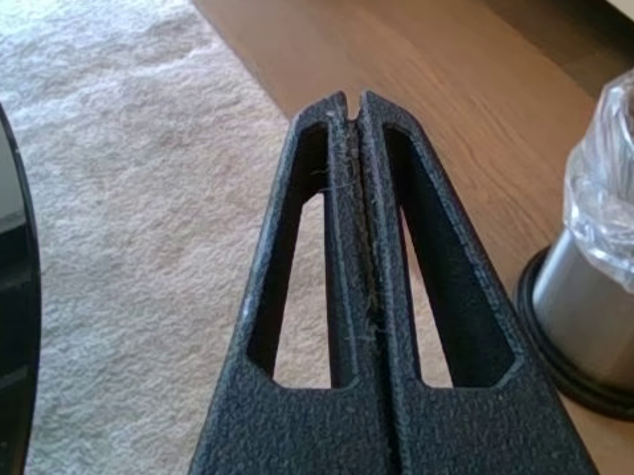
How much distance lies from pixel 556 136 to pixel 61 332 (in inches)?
28.05

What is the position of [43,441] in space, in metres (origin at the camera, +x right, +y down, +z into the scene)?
(-0.269, 0.198, 0.851)

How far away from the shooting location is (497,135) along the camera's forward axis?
1204 mm

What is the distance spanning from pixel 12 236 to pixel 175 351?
0.495 m

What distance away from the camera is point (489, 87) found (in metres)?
1.263

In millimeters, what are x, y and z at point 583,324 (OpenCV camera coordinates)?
(272, 89, 914)

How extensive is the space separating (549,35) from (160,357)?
0.816m

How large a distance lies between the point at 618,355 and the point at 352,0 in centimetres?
72.3

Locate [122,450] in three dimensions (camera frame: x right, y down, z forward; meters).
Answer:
(-0.192, 0.208, 0.856)

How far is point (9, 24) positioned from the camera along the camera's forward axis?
1238 mm

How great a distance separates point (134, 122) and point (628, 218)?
26.14 inches

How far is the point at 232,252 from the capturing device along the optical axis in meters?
1.018

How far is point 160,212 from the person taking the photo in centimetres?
104.7

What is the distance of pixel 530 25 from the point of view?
1.367 meters

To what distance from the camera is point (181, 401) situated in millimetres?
896

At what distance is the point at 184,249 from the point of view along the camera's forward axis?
1.016 metres

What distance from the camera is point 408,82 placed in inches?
49.42

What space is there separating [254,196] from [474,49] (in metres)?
0.464
